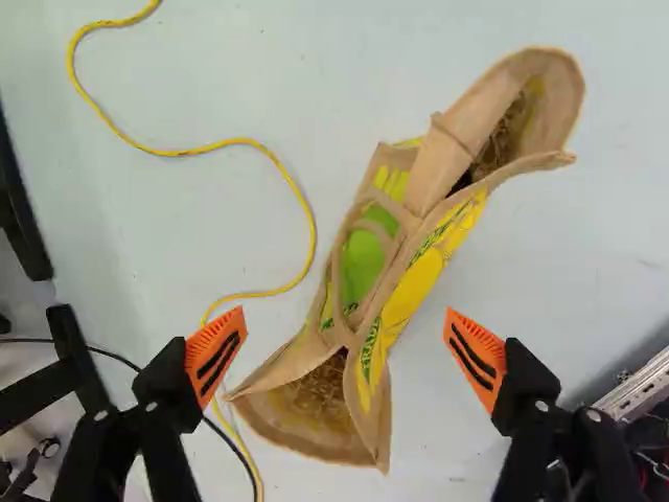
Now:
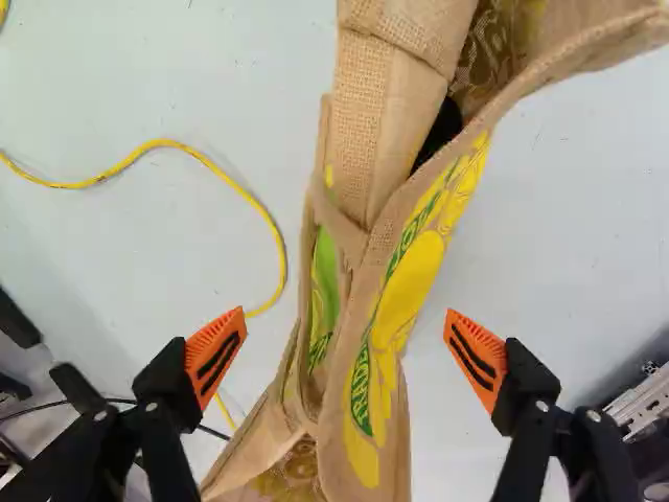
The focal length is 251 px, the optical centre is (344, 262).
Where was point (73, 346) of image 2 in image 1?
[80, 289]
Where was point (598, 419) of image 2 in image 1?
on the gripper
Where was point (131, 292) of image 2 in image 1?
[165, 251]
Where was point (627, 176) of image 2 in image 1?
[575, 249]
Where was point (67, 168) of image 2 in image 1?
[156, 137]
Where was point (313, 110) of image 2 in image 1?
[368, 150]
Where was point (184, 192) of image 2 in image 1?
[249, 182]
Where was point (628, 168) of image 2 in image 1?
[576, 244]
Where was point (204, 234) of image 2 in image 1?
[252, 218]
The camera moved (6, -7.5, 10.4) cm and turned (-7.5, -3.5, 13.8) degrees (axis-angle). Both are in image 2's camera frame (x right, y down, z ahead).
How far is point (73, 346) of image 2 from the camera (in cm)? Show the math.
Match in image 1: (80, 289)
Lens distortion: too large to triangulate
Estimated depth: about 68.5 cm
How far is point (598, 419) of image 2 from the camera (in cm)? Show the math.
Match in image 1: it moves with the camera, so can't triangulate
Estimated depth: about 9.7 cm
